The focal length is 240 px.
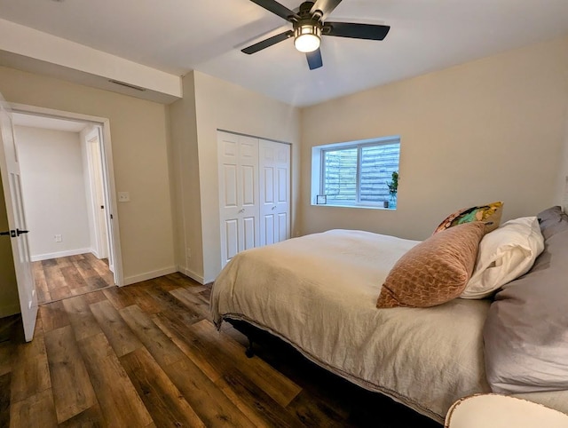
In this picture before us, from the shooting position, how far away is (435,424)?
913 millimetres

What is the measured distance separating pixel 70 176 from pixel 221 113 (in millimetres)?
3290

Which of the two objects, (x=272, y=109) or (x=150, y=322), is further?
(x=272, y=109)

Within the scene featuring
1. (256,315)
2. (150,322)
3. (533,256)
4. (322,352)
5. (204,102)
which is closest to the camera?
(533,256)

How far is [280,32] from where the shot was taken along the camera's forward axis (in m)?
2.09

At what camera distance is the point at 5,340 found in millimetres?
1936

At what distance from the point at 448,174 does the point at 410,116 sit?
0.82 m

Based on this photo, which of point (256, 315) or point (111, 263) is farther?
point (111, 263)

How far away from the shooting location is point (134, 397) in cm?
142

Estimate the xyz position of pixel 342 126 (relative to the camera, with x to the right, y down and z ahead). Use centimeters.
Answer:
(84, -127, 354)

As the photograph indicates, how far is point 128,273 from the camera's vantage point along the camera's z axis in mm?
3018

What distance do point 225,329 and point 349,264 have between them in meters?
1.27

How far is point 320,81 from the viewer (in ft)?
9.78

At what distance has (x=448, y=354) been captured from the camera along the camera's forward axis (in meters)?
0.87

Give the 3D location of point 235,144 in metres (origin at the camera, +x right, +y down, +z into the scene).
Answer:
(-0.65, -0.94, 3.27)

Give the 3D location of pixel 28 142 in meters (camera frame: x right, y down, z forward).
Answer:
(-4.06, -1.14, 3.87)

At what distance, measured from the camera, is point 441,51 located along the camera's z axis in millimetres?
2348

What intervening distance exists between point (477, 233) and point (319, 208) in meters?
2.80

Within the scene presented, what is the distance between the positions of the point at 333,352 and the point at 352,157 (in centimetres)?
315

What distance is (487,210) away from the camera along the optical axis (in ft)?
5.65

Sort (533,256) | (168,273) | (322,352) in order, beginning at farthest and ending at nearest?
(168,273)
(322,352)
(533,256)

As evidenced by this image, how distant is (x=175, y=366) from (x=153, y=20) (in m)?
2.60

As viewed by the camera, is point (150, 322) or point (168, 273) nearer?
point (150, 322)
